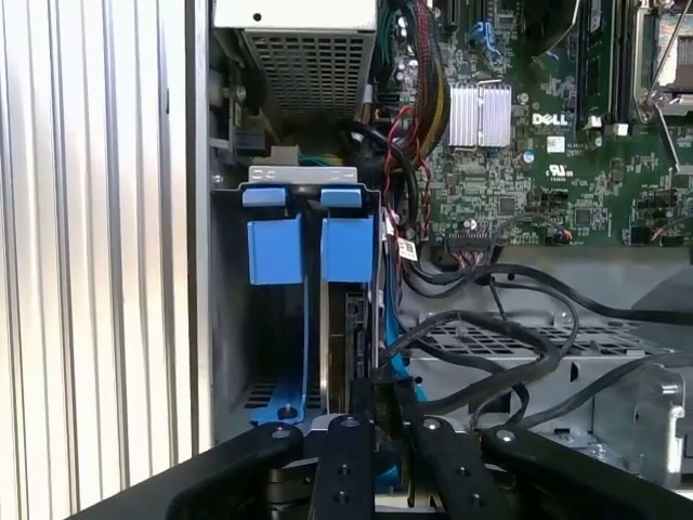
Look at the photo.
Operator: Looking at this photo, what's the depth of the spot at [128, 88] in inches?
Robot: 12
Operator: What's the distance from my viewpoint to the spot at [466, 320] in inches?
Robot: 12
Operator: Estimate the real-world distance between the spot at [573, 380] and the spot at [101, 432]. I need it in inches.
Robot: 13
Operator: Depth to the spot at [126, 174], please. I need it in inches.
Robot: 13
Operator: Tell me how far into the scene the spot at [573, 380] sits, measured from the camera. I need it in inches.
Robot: 9
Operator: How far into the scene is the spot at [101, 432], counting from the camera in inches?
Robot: 13
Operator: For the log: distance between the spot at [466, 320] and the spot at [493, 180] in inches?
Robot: 4
